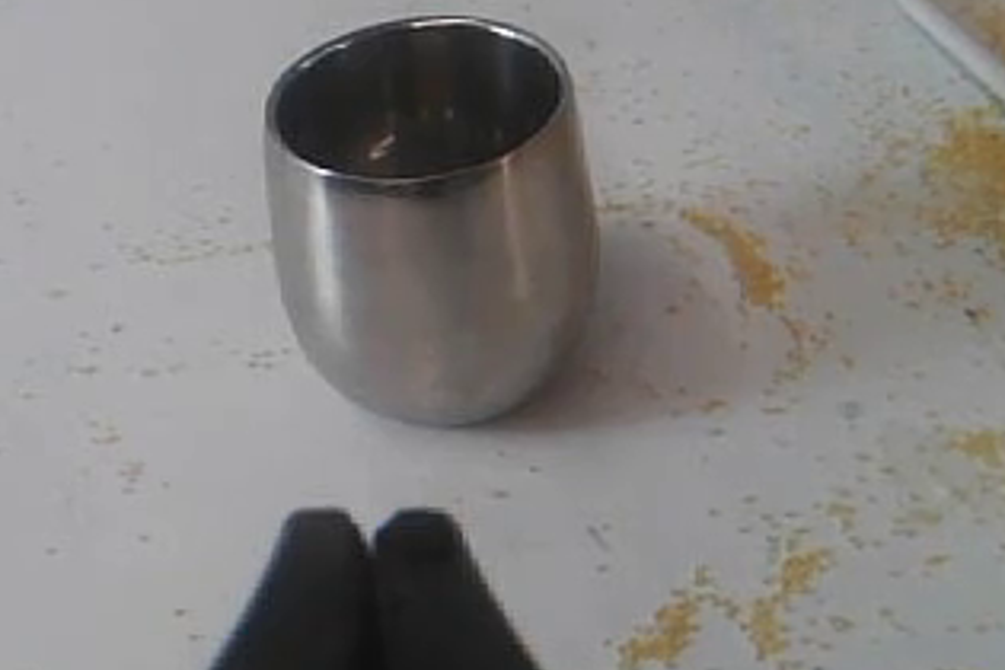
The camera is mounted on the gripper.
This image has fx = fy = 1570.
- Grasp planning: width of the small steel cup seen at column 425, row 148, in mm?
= 68
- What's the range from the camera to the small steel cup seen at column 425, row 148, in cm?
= 36.7
